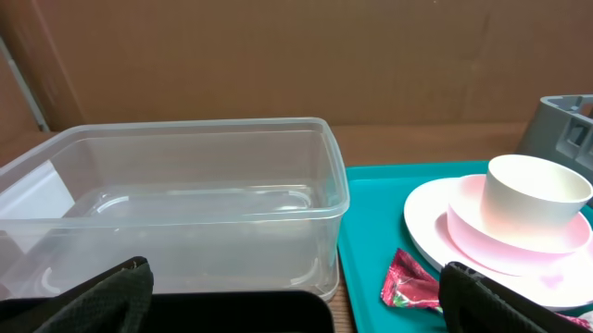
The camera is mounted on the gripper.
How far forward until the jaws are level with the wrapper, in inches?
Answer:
4.9 in
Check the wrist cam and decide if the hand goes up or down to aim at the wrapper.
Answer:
Down
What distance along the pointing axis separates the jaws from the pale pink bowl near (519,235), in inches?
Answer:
5.5 in
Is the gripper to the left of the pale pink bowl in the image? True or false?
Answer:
True
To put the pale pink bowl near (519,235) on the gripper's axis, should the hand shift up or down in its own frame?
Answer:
Down
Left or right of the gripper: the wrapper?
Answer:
Right
